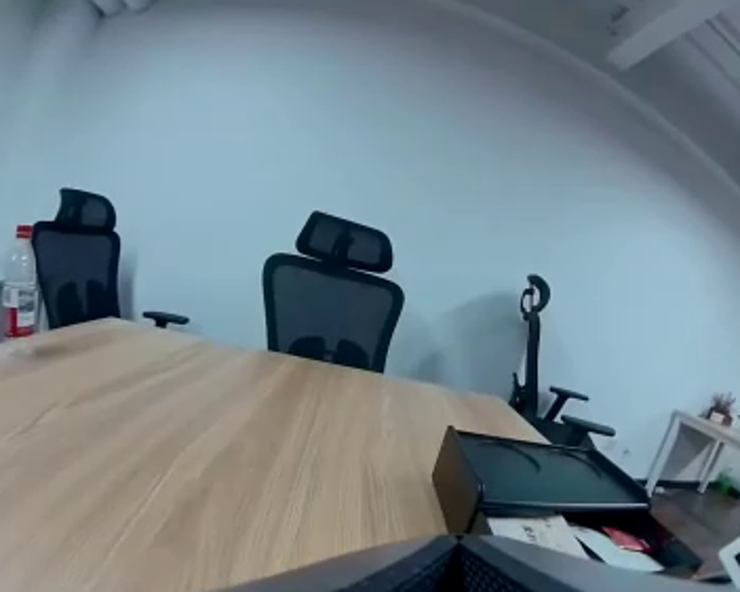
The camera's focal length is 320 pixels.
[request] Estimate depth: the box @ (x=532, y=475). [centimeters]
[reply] 28.1
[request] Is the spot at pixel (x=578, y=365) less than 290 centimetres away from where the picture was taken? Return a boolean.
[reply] true
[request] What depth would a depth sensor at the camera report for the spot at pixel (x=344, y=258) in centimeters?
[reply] 125.0
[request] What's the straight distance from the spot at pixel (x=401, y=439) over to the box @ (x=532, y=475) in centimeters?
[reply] 25.0
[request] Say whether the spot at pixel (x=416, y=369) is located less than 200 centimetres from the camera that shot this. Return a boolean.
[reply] true
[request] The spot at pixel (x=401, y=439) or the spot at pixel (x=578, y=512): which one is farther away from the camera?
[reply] spot at pixel (x=401, y=439)
